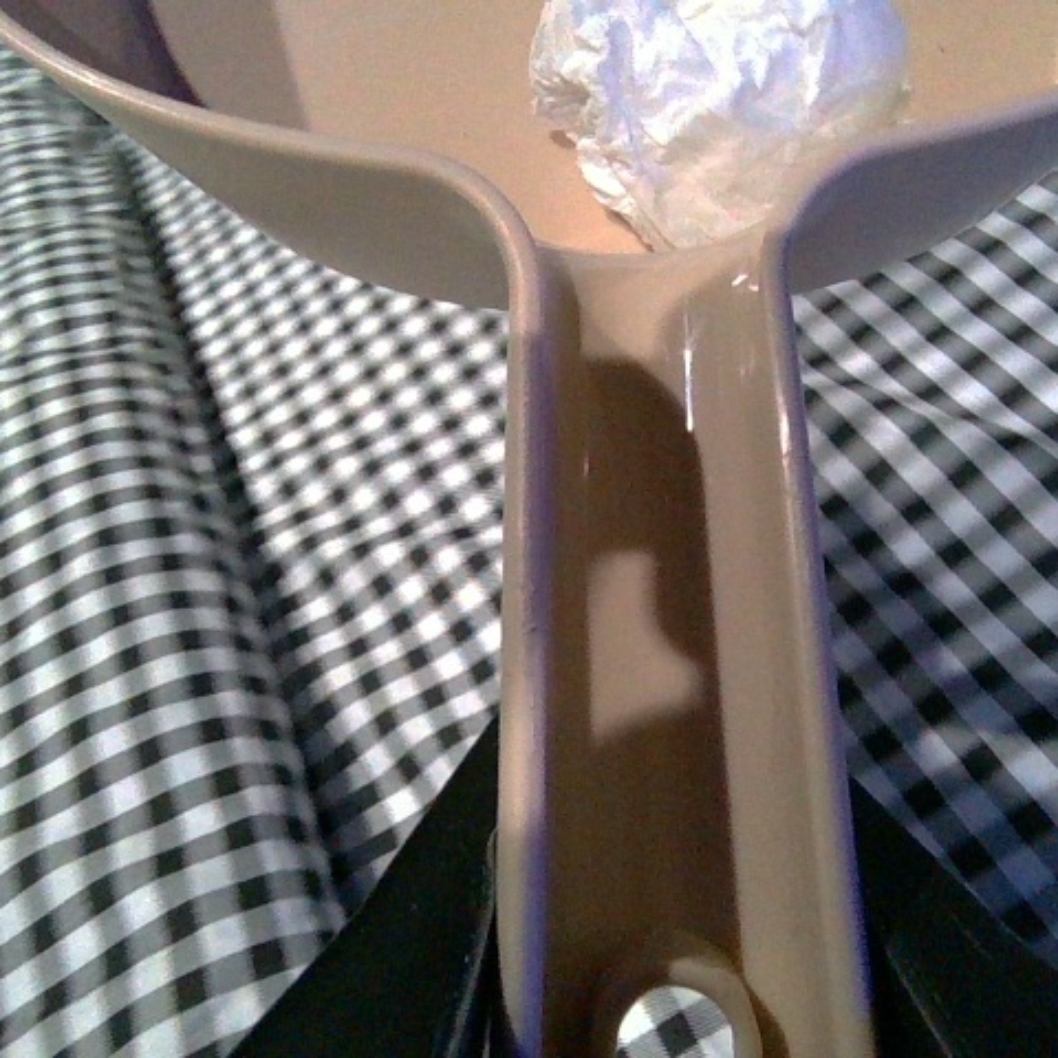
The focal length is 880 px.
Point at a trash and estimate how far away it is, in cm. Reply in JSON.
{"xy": [708, 100], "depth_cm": 13.6}
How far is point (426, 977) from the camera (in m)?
0.065
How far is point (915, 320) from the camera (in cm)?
35.1
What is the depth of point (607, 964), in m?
0.080
